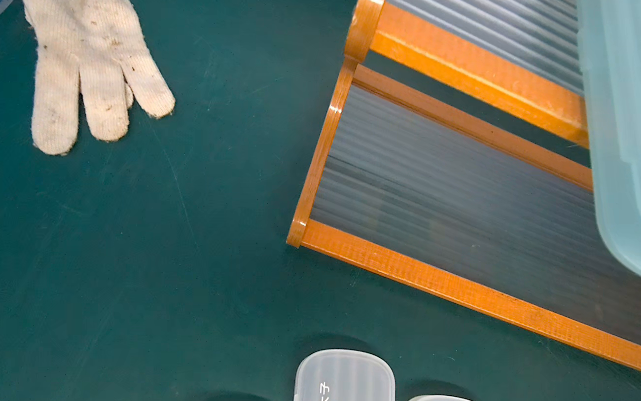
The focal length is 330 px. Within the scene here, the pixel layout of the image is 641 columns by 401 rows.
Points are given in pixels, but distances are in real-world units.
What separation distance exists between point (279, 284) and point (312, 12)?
27.8 cm

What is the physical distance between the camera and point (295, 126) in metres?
0.321

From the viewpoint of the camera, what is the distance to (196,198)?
0.272m

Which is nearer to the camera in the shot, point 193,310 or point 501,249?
point 193,310

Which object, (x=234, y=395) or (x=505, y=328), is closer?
(x=234, y=395)

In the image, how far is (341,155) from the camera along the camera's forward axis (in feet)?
0.995

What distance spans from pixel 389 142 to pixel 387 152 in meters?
0.011

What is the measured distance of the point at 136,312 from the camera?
22.7 cm

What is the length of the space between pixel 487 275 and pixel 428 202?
3.16 inches

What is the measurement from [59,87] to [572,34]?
353mm

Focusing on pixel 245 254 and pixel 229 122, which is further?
pixel 229 122

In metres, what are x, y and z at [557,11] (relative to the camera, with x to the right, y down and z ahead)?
(0.136, -0.099, 0.206)

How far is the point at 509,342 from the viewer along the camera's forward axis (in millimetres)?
274

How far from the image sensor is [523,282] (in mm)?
289

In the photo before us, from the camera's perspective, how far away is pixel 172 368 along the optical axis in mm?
215

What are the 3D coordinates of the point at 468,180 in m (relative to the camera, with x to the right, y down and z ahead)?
(0.142, -0.015, 0.322)

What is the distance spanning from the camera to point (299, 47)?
1.188 feet

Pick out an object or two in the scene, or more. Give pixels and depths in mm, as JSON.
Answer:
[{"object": "white glove", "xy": [86, 43], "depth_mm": 299}]
